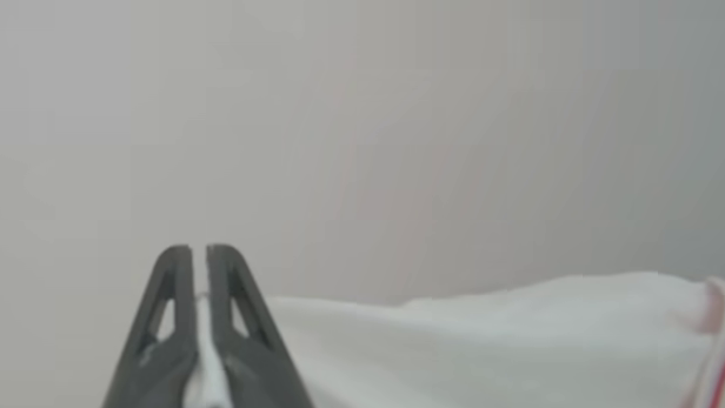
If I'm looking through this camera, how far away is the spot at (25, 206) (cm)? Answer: 37.1
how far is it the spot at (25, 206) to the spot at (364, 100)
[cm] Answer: 26.0
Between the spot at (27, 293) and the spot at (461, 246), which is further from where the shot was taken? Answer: spot at (461, 246)
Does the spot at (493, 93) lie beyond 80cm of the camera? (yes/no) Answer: No.
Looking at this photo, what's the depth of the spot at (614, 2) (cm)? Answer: 48.1
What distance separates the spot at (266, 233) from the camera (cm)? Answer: 42.6
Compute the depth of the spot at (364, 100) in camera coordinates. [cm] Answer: 43.5
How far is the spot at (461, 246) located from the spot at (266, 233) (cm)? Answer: 16.4
